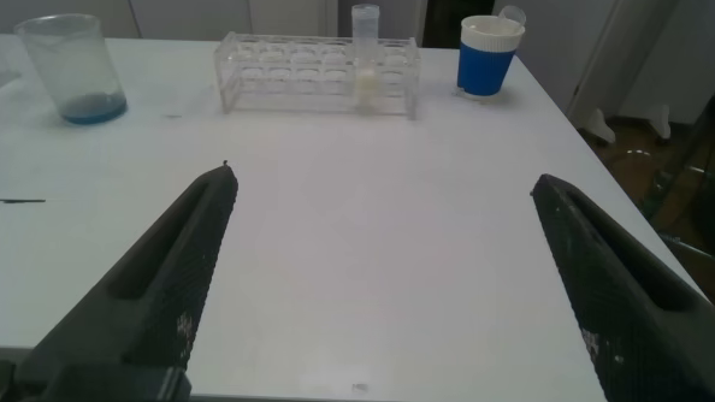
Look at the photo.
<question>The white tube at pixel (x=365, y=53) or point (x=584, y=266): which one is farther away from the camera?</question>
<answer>The white tube at pixel (x=365, y=53).</answer>
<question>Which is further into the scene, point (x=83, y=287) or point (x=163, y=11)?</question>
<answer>Point (x=163, y=11).</answer>
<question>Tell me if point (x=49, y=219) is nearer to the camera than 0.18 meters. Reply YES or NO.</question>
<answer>NO.</answer>
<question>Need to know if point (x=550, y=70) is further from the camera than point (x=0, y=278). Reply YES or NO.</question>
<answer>YES.</answer>
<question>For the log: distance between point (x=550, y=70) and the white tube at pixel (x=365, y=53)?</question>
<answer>1.388 meters.</answer>
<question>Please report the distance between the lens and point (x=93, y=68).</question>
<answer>0.425 meters.</answer>
